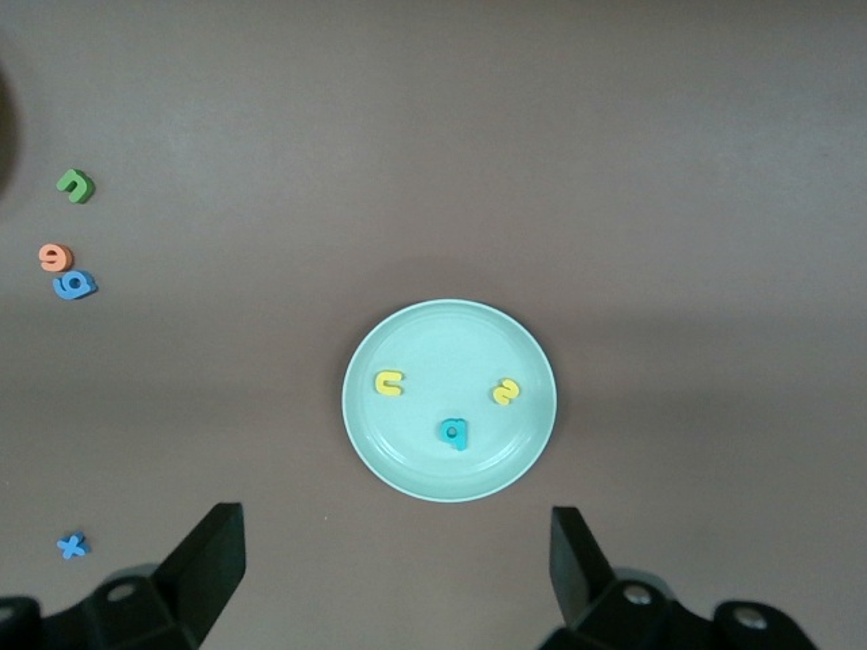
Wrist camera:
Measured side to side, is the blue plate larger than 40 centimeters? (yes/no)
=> No.
